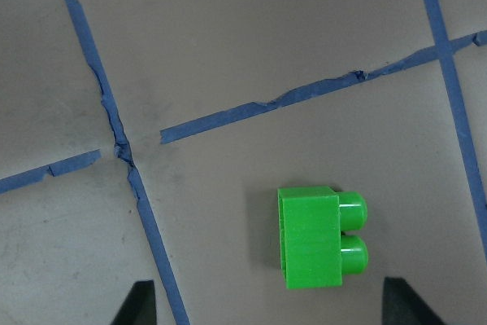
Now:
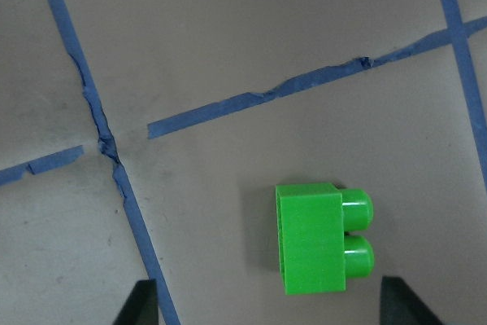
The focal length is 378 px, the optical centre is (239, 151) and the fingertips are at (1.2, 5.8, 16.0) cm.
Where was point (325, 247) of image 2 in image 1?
[323, 245]
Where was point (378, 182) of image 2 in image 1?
[372, 186]
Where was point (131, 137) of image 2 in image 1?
[145, 142]
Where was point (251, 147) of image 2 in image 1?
[256, 153]
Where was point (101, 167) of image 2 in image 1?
[116, 170]
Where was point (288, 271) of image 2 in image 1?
[289, 268]
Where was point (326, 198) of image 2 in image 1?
[324, 200]
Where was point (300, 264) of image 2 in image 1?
[300, 261]
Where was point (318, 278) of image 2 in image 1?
[316, 275]
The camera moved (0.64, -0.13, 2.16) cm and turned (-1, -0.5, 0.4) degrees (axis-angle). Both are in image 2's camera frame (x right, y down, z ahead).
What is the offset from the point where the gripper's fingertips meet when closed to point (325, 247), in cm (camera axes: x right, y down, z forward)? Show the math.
In image 1: (323, 245)
Lens distortion: small
With the camera's turn undone = (323, 245) rotated by (1, 0.5, -0.4) degrees = (327, 238)
Parallax in y = 238 − 247 = -9 px, too small to triangulate
Depth by eye ≈ 22.8 cm
Right of the camera = (x − centre x) × depth / focal length = (325 − 239) × 22.8 / 378 = 5.2 cm
Down from the camera = (y − centre y) × depth / focal length = (247 − 151) × 22.8 / 378 = 5.8 cm
Offset = (right, down, depth) − fingertips = (5.2, 5.8, 22.8) − (1.2, 5.8, 16.0) = (4.0, 0.0, 6.8) cm
Would the fingertips close on that exact spot? no
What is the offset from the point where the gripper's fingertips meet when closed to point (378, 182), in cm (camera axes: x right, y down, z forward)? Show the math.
In image 1: (372, 186)
Lens distortion: small
With the camera's turn undone = (372, 186) rotated by (1, 0.5, -0.4) degrees = (376, 179)
Parallax in y = 179 − 182 = -3 px, too small to triangulate
Depth by eye ≈ 25.6 cm
Right of the camera = (x − centre x) × depth / focal length = (378 − 239) × 25.6 / 378 = 9.4 cm
Down from the camera = (y − centre y) × depth / focal length = (182 − 151) × 25.6 / 378 = 2.1 cm
Offset = (right, down, depth) − fingertips = (9.4, 2.1, 25.6) − (1.2, 5.8, 16.0) = (8.2, -3.7, 9.6) cm
Would the fingertips close on that exact spot? no
